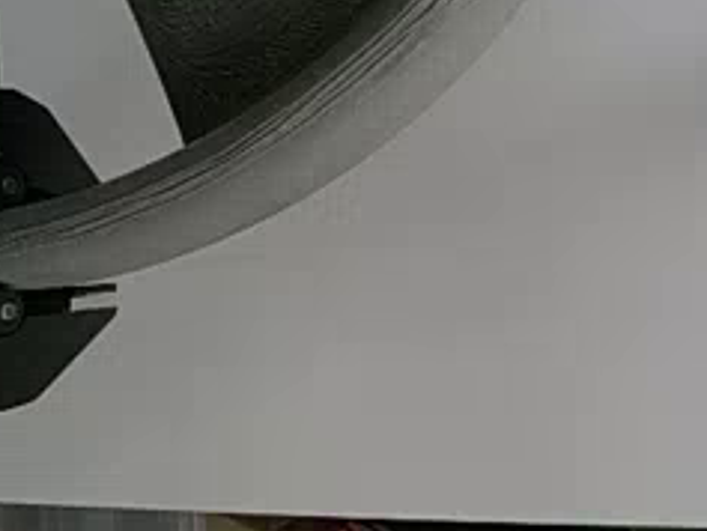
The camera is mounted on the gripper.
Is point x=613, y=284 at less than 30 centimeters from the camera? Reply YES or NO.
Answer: NO.
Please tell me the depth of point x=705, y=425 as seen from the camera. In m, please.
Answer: 0.356 meters.
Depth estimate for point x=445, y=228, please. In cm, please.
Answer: 39.9 centimeters.
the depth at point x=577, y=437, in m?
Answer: 0.371 meters.
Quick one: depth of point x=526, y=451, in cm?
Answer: 37.8 centimeters.
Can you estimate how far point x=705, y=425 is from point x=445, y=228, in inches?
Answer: 7.3 inches.
